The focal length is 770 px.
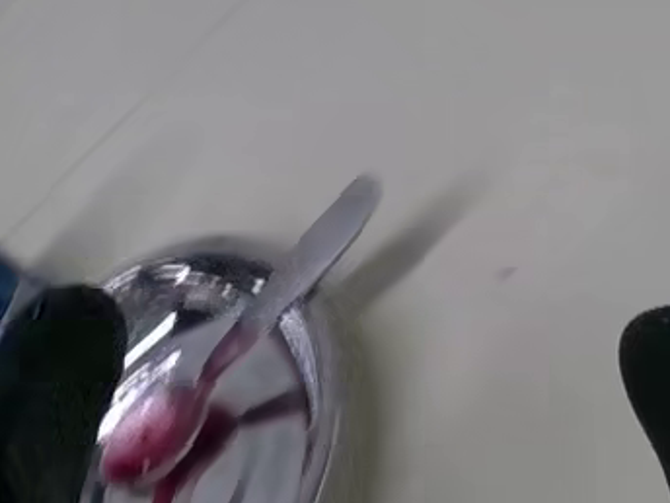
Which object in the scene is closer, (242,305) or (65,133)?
(242,305)

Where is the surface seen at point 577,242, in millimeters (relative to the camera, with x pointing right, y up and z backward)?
(57, 2, -185)

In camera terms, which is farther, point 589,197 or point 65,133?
point 65,133

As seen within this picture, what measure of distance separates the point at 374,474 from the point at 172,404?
0.221 feet

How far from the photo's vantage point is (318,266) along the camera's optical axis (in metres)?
0.202

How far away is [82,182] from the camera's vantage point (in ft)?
1.170

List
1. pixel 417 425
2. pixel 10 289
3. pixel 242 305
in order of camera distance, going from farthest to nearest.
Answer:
pixel 10 289 → pixel 242 305 → pixel 417 425

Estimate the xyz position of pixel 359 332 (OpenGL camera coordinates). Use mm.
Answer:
(6, -22, -205)

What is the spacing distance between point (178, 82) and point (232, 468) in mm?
222

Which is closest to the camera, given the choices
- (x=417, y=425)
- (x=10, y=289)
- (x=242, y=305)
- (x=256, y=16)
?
(x=417, y=425)

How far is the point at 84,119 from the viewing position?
0.398 m

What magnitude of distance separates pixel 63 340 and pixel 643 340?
0.237 feet

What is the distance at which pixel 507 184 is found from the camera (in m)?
0.209

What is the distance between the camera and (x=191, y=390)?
21.1 cm

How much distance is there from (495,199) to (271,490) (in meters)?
0.095

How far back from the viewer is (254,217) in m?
0.263

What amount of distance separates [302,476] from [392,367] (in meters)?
0.037

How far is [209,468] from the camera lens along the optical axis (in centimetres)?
19.8

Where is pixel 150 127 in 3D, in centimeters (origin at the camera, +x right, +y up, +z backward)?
(-8.4, 5.6, -35.0)

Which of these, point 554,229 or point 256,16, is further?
point 256,16

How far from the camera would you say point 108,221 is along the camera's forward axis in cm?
31.7

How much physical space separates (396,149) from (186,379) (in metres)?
0.096

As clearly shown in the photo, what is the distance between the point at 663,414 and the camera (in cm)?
9.4
